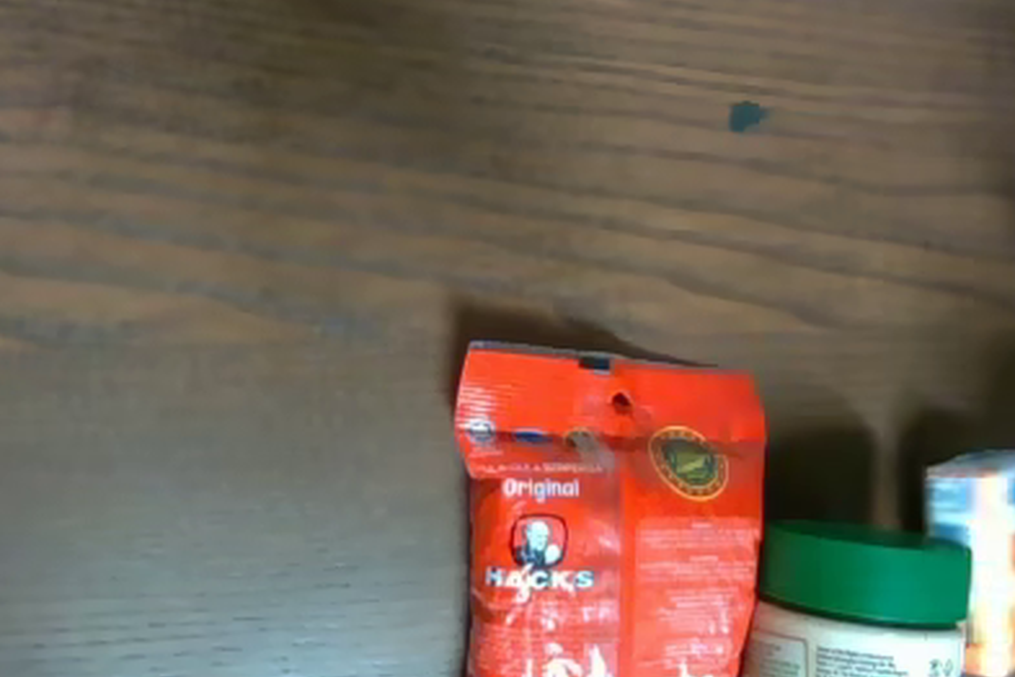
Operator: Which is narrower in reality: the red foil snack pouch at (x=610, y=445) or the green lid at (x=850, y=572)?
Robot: the green lid
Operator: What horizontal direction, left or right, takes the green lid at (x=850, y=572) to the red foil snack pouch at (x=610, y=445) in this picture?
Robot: left
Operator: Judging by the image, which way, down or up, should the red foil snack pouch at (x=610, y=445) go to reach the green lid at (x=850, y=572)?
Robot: down
